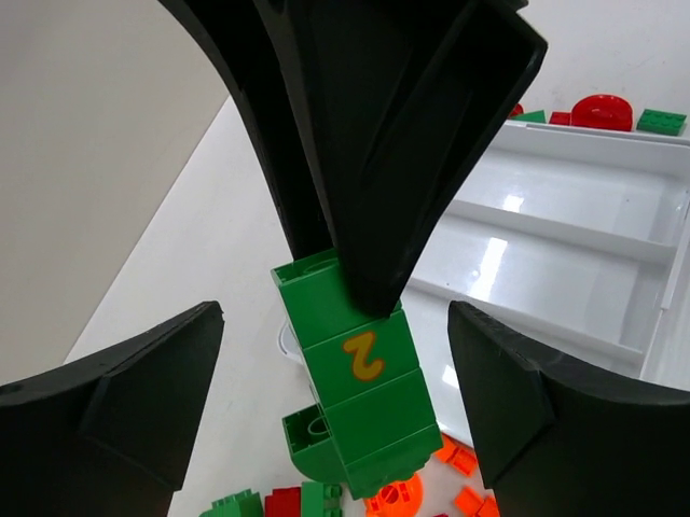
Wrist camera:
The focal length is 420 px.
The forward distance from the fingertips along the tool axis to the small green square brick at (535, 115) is 28.6 centimetres.
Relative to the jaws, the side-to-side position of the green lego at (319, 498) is 1.6 centimetres left.
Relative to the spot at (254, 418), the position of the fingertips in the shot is higher.
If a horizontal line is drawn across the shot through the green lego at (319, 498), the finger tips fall above it.
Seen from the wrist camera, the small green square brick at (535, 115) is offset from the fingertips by 18.8 centimetres right.
